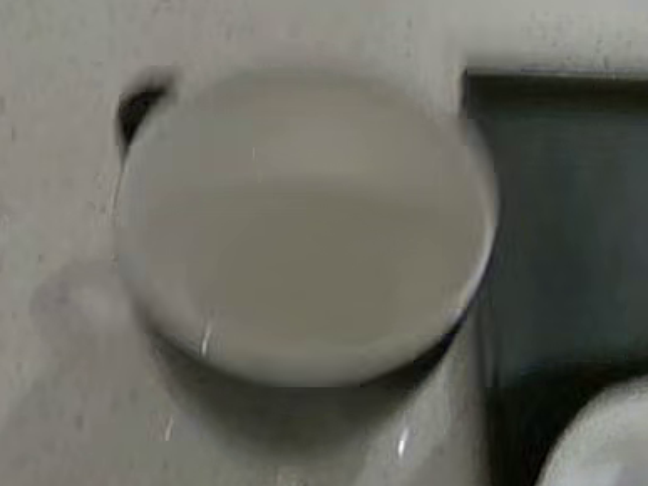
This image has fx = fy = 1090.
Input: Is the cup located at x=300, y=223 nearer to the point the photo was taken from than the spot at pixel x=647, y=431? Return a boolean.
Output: True
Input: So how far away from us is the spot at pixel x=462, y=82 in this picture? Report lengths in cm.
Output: About 42.8 cm from the camera.
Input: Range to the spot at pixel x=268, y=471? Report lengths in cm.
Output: Around 33.7 cm.
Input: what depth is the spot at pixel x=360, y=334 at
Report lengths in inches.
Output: Approximately 10.5 in.
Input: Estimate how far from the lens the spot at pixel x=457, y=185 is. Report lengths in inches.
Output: Close to 10.9 in.
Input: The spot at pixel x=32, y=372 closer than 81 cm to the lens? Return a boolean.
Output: True
